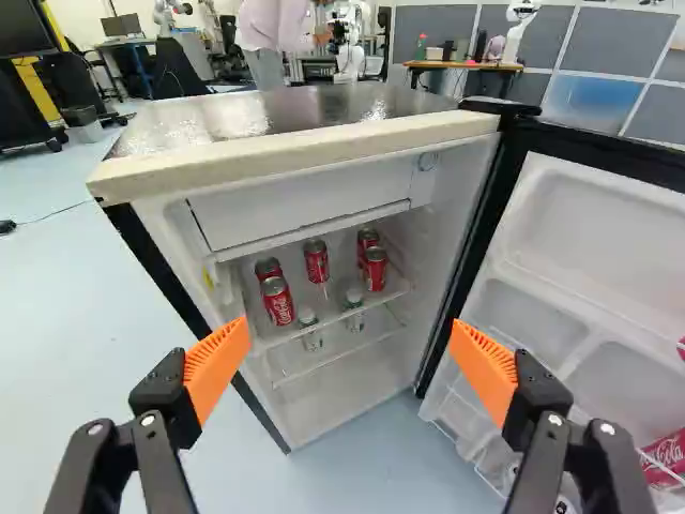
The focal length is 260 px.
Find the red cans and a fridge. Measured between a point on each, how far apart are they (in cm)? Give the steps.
Red cans: at (277, 301), depth ≈ 51.5 cm
Fridge: at (300, 159), depth ≈ 24.8 cm
Gap in the image plane ≈ 20.0 cm
Depth gap = 51.5 - 24.8 = 26.7 cm
Straight-line distance = √(gap in the image plane² + depth gap²) = √(20.0² + 26.7²) = 33.4 cm
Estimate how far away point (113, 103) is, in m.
5.12
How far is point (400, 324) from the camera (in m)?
0.78
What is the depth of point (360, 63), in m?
2.38
